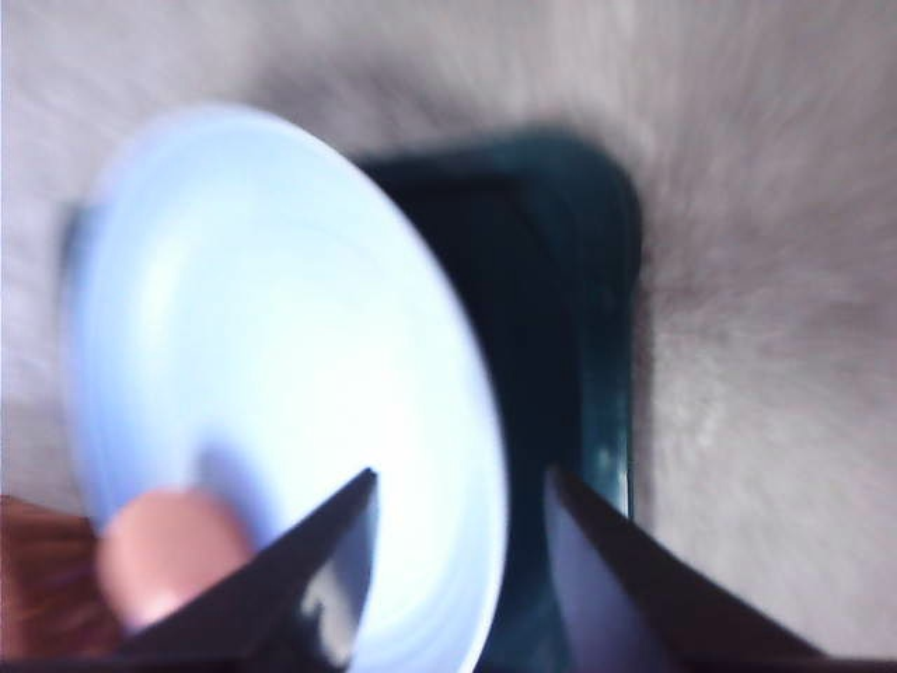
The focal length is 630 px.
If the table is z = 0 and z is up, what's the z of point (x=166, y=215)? 2.2 centimetres.
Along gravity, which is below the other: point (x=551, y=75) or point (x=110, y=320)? Point (x=551, y=75).
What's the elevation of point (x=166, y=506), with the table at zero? 3.6 centimetres.
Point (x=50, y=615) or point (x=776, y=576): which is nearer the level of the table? Point (x=776, y=576).
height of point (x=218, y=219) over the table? 1.6 centimetres.
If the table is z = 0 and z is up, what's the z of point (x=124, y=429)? 2.0 centimetres.
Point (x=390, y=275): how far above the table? 1.6 centimetres.
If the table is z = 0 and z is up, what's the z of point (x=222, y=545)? 2.7 centimetres.
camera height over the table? 15.4 centimetres.
